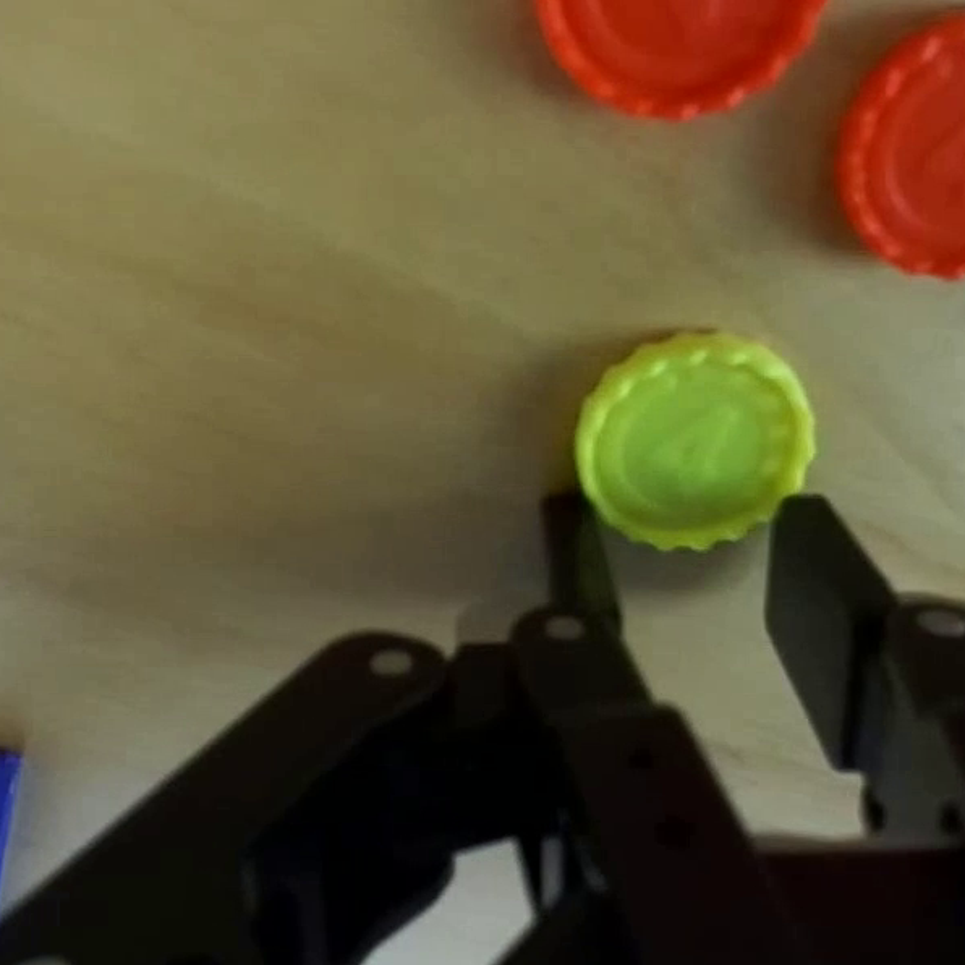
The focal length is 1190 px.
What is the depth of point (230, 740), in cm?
10.8
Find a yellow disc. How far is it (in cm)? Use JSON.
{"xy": [695, 437], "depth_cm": 15.9}
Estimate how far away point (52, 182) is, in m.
0.140
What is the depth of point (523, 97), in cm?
13.8
